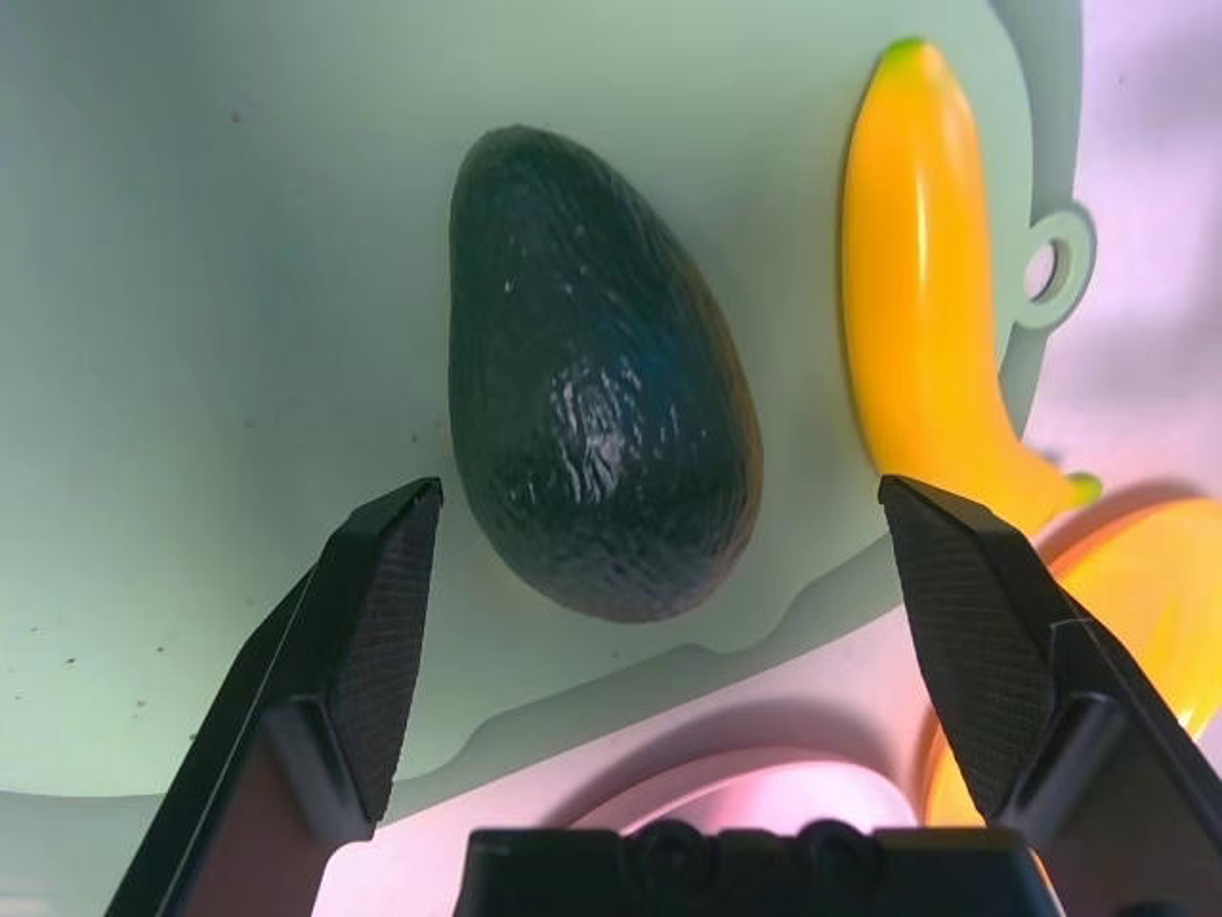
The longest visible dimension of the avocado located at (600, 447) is 8.8 cm.
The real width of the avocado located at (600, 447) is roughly 5.6 cm.
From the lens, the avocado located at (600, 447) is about 12.8 cm away.
